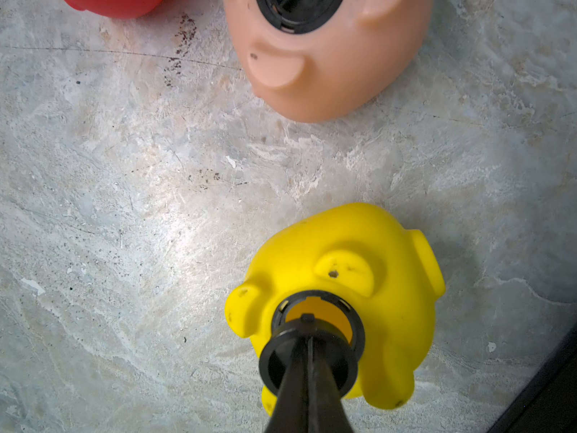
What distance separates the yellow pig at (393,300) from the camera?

0.117 metres

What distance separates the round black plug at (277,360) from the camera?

0.093 metres

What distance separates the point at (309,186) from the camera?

0.210 metres

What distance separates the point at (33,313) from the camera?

0.238 metres

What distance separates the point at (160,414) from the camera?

0.240 metres

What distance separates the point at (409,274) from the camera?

0.121 metres

